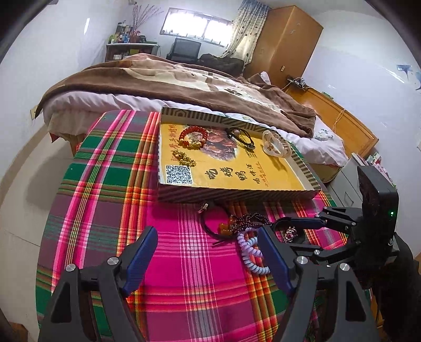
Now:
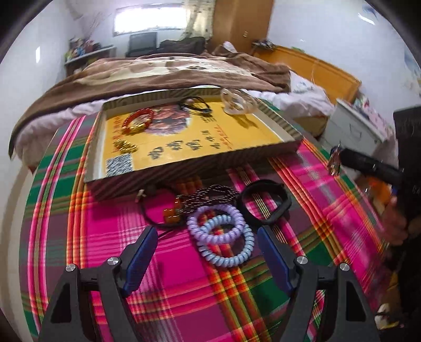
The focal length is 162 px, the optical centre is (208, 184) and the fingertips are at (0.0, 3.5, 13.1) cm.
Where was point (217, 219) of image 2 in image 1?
[257, 239]
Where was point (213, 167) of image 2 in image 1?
[255, 199]
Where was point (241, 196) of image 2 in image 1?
[274, 226]
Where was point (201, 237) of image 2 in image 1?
[248, 249]
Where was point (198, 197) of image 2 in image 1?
[246, 220]
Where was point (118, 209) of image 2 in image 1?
[179, 213]
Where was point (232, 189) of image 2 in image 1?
[267, 219]
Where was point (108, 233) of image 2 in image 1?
[168, 232]
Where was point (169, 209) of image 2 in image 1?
[224, 224]
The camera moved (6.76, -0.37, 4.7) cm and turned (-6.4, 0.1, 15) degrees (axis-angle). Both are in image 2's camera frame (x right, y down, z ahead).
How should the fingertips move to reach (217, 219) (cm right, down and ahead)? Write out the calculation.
Same point in image 1: (257, 239)
Lens distortion: too large to triangulate
Estimated depth: about 15.4 cm
Right of the camera: about 0.8 cm
Down from the camera: about 3.5 cm
From the fingertips = (right, down, depth) - fingertips = (0.8, 3.5, 15.4) - (0.0, 3.5, 13.1) = (0.8, 0.0, 2.3) cm
Would the fingertips close on that exact spot? no
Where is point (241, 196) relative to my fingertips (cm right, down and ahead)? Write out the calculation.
Same point in image 1: (274, 226)
Lens distortion: too large to triangulate
Estimated depth: about 16.9 cm
Right of the camera: about 3.5 cm
Down from the camera: about 1.4 cm
From the fingertips = (right, down, depth) - fingertips = (3.5, 1.4, 16.9) - (0.0, 3.5, 13.1) = (3.5, -2.1, 3.8) cm
Would the fingertips close on that exact spot? no
